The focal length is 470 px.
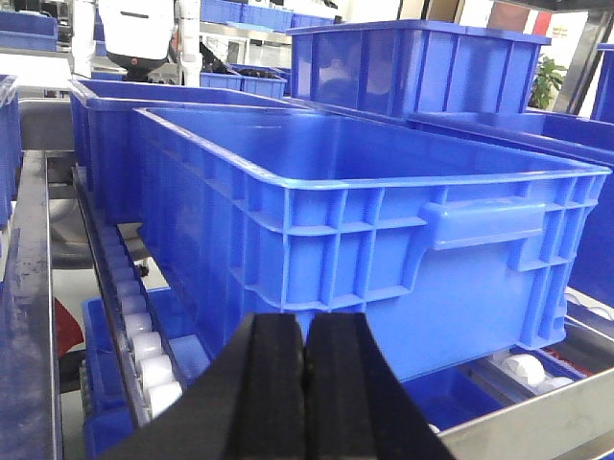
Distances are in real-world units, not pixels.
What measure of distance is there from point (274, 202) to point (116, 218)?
42.8cm

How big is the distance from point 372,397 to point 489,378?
386mm

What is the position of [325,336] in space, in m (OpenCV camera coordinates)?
(0.006, 0.027, 0.099)

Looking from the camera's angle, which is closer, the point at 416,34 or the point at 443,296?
the point at 443,296

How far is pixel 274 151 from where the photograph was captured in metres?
0.70

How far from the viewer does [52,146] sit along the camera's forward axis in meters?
0.99

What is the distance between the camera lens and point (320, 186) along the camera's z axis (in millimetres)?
258

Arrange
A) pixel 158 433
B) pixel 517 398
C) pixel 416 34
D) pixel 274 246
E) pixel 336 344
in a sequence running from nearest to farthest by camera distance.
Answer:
1. pixel 158 433
2. pixel 336 344
3. pixel 274 246
4. pixel 517 398
5. pixel 416 34

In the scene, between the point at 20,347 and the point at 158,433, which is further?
the point at 20,347

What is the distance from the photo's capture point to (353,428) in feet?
0.24

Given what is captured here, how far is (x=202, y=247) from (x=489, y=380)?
10.68 inches

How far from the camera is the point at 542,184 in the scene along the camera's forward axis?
13.85 inches

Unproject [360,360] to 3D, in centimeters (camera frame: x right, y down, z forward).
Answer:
(1.2, 2.9, 9.1)

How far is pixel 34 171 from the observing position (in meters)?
0.75

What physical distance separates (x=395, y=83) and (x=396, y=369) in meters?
0.56

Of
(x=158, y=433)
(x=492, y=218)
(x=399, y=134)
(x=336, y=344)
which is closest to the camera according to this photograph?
(x=158, y=433)

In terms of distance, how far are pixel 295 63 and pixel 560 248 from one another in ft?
2.46

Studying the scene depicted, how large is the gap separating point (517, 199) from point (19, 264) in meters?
0.42

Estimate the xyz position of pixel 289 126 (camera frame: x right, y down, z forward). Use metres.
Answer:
(-0.010, -0.124, 0.708)

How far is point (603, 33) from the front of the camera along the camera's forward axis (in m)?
1.14

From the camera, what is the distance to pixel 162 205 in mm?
493

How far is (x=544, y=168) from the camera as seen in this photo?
1.460 ft

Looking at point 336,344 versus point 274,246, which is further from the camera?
point 274,246
